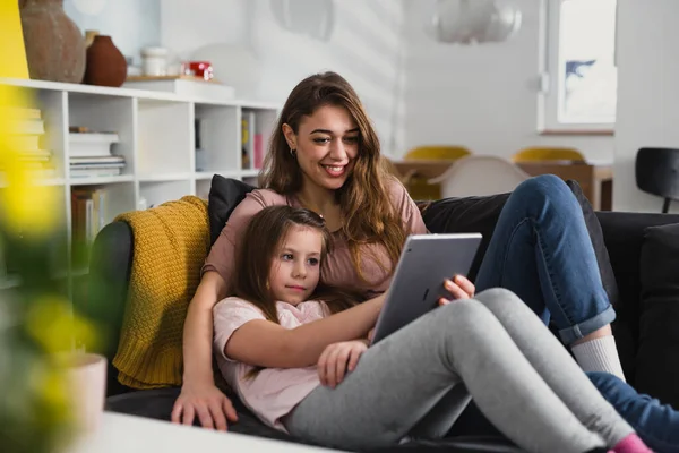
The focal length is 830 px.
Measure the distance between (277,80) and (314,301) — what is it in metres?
3.64

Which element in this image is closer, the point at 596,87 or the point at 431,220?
the point at 431,220

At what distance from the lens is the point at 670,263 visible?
1.81m

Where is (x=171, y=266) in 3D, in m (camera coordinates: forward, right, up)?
(1.78, -0.36, -0.09)

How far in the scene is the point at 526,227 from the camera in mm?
1659

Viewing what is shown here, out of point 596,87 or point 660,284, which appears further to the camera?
point 596,87

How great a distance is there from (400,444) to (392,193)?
693 mm

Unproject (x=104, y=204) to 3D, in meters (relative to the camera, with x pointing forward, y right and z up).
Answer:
(3.24, -0.92, 0.09)

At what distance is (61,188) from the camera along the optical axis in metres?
2.93

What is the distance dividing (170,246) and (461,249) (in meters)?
0.67

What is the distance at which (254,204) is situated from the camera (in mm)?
1878

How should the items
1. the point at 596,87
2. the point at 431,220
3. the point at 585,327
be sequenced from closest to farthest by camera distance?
the point at 585,327, the point at 431,220, the point at 596,87

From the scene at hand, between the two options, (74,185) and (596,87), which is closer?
(74,185)

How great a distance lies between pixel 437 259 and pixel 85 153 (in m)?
2.06

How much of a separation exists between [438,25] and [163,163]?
1.83 m

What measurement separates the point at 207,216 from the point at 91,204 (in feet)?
4.34

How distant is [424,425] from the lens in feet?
4.81

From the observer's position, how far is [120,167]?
3303 millimetres

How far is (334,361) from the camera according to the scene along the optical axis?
1358 mm

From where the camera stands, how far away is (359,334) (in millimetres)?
1523

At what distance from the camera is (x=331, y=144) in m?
1.89

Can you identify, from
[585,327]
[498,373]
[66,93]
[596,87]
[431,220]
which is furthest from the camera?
[596,87]

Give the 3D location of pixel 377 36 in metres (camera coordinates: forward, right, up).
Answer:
(6.41, 0.29, 1.46)
